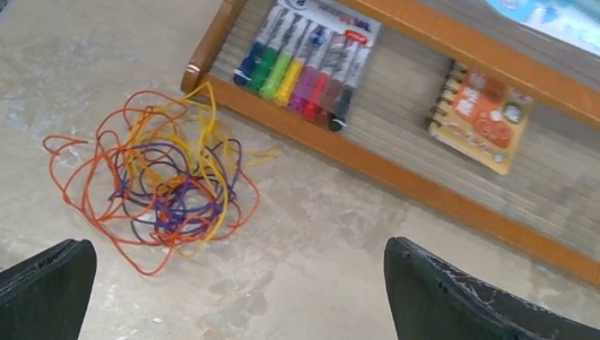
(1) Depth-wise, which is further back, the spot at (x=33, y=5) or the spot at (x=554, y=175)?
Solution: the spot at (x=554, y=175)
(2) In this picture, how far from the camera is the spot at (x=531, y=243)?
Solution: 43.3 centimeters
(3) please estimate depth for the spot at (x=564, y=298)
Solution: 45.2 centimeters
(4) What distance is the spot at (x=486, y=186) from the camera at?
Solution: 46.1 centimeters
